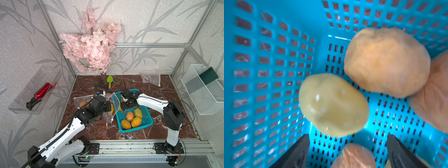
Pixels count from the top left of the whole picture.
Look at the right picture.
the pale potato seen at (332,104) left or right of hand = left
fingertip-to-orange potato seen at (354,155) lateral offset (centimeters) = right by 0.9
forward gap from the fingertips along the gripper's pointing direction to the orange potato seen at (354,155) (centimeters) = 1.3
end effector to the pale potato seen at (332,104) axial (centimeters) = 2.0
